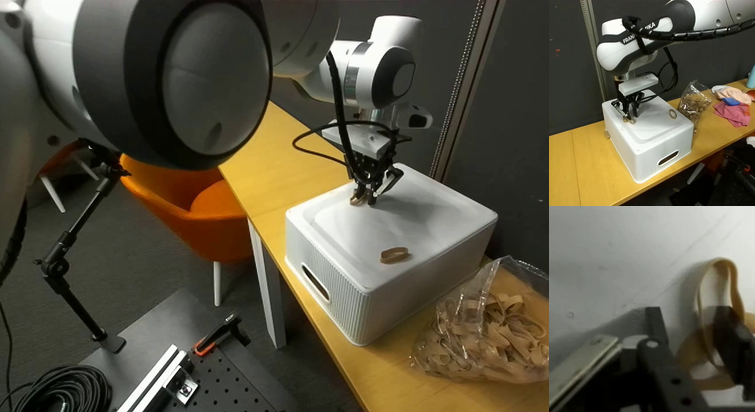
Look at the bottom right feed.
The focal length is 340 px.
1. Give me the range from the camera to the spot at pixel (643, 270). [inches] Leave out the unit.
6.6
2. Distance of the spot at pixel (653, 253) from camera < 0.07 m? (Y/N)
N
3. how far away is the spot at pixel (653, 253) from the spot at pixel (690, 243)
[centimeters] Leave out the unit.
1.9
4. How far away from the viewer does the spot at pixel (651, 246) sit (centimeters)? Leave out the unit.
16.3
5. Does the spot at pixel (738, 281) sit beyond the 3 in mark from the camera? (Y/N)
Y
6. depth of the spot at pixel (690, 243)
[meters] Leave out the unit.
0.163
